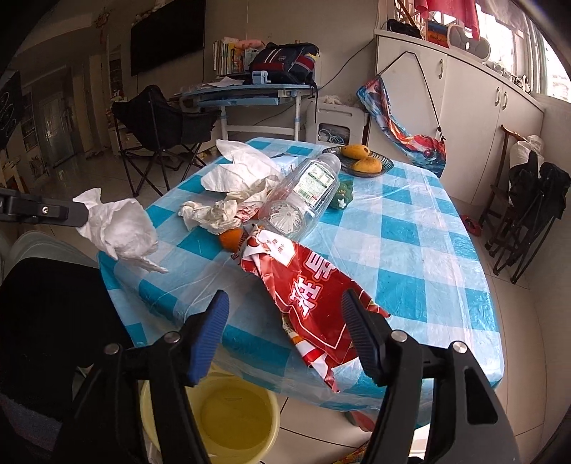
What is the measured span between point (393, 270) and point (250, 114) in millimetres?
1673

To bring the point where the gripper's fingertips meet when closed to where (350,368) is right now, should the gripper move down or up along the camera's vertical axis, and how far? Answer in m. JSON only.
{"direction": "down", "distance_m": 0.057}

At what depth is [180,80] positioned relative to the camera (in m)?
1.49

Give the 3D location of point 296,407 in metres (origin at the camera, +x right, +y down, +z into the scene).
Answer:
(0.027, 0.406, 0.417)

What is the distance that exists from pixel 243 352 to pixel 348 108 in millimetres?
1301

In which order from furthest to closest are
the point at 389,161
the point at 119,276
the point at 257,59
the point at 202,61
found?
the point at 202,61 → the point at 257,59 → the point at 389,161 → the point at 119,276

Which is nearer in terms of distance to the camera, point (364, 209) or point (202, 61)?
point (364, 209)

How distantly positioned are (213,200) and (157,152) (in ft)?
2.83

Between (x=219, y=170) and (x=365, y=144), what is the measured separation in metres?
1.19

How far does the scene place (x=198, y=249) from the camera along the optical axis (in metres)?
0.23

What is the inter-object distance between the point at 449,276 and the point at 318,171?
7.81 inches

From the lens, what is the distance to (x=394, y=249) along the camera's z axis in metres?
0.24

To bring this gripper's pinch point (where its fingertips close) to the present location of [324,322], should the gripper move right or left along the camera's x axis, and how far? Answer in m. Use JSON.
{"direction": "right", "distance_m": 0.023}

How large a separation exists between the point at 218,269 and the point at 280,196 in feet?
0.31

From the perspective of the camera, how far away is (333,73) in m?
1.12

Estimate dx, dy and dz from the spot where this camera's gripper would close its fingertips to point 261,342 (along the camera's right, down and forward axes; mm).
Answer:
(-20, 41, 25)

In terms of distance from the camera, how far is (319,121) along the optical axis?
117.4cm

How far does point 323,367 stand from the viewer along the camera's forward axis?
0.12 meters

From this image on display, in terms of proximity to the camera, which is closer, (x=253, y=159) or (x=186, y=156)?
(x=253, y=159)

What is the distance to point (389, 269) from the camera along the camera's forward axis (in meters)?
0.21

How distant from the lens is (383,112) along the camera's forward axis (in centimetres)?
96.0

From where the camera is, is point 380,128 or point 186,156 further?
point 186,156

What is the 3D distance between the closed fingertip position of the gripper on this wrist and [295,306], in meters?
0.007

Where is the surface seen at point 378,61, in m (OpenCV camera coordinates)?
(0.503, -0.963, 0.814)

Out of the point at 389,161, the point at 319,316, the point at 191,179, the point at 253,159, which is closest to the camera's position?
the point at 319,316

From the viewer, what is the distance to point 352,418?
0.38 meters

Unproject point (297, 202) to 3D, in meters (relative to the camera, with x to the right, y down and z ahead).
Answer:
(0.011, -0.035, 0.209)
